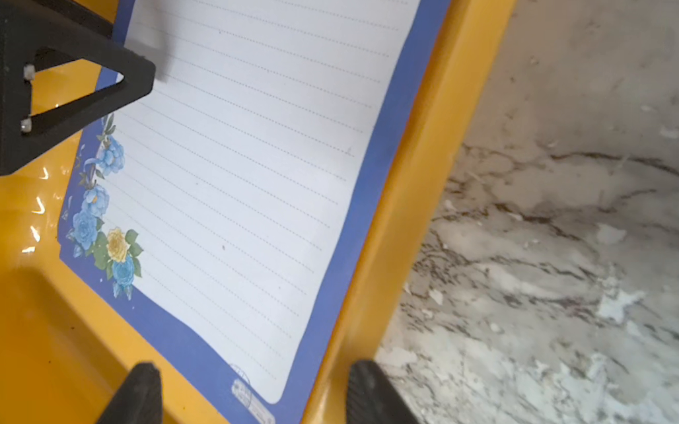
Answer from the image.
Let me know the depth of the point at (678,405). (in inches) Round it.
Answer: 6 inches
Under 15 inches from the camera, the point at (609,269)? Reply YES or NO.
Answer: YES
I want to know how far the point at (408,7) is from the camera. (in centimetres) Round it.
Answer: 16 centimetres
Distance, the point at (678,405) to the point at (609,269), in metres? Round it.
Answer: 0.04 metres
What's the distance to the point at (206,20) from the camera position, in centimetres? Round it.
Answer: 19 centimetres
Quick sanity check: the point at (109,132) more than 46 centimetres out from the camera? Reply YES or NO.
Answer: NO
